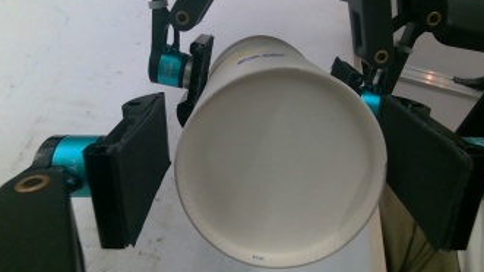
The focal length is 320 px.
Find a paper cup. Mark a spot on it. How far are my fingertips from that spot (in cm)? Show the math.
Where the fingertips would meet: pixel (270, 131), depth ~ 11.4 cm
Paper cup: pixel (280, 164), depth ~ 7.7 cm
Ahead = object depth - fingertip depth = 7.7 - 11.4 = -3.7 cm
Right of the fingertips ~ -0.1 cm
Down from the fingertips ~ 0.5 cm
Distance = sqrt(ahead**2 + right**2 + down**2) = sqrt((-3.7)**2 + (-0.1)**2 + 0.5**2) = 3.7 cm
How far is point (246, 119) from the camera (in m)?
0.074
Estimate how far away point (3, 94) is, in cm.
26.5
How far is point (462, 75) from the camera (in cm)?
110.9
